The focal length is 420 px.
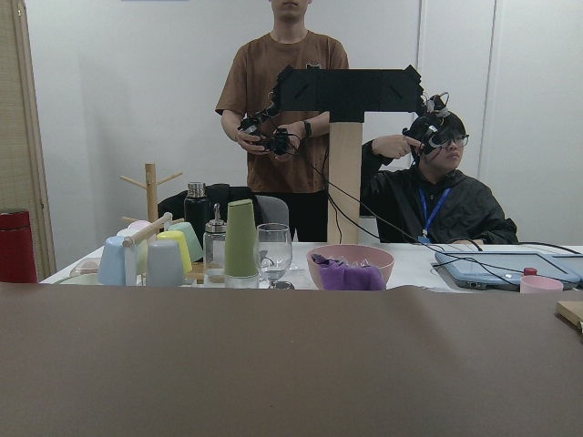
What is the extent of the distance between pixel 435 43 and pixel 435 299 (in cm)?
220.1

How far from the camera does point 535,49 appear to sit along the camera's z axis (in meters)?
2.479

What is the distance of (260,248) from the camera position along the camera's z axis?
78.6 centimetres

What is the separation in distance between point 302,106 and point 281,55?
535 millimetres

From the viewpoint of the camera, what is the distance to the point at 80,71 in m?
2.483

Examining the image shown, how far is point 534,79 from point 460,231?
4.807 feet

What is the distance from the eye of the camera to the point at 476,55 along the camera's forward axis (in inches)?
97.89

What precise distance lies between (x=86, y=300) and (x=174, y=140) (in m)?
2.048

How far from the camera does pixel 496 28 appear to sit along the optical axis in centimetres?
244.7

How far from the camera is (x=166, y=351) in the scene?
0.536 m

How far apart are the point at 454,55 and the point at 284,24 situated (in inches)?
51.62

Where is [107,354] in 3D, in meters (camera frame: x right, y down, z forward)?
(-0.230, 0.167, 0.528)

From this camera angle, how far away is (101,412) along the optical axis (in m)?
0.422

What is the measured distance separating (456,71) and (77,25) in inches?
87.44

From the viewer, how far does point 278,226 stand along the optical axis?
829 millimetres

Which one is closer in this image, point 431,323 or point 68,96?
point 431,323

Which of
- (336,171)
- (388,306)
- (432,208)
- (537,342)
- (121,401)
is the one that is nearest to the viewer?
(121,401)

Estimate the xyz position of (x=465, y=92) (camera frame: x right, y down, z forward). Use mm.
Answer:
(1041, -770, 2536)

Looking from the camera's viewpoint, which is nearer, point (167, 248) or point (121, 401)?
point (121, 401)

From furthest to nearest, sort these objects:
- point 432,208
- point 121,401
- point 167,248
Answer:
point 432,208 → point 167,248 → point 121,401

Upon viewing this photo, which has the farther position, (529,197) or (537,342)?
(529,197)

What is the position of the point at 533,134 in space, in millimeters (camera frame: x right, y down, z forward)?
(1474, -530, 2583)

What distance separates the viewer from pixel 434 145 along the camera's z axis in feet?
4.288
